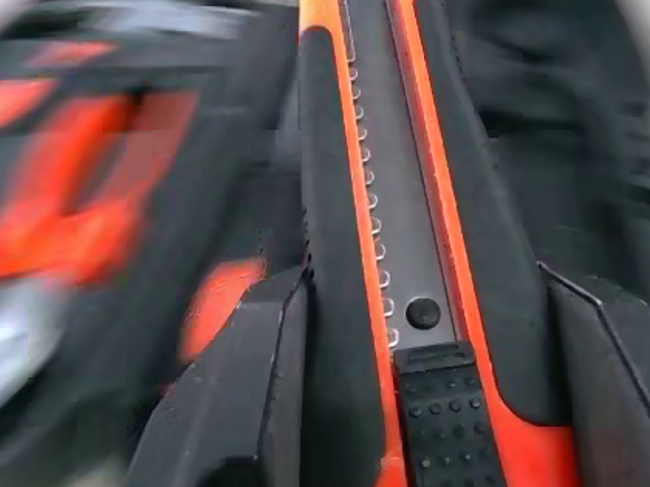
The range from the camera to pixel (465, 206) is 95 millimetres.
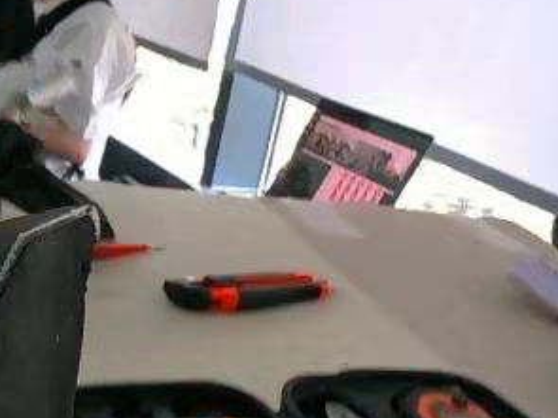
The range from the camera to pixel (250, 201) is 841 millimetres.
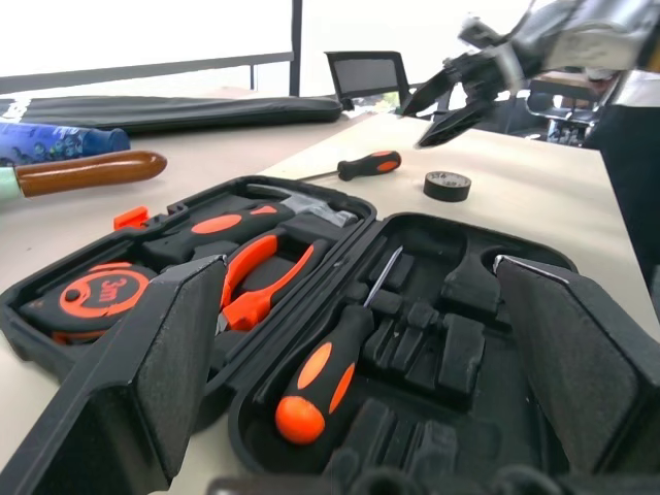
The range from the camera to pixel (401, 312) is 235 millimetres.
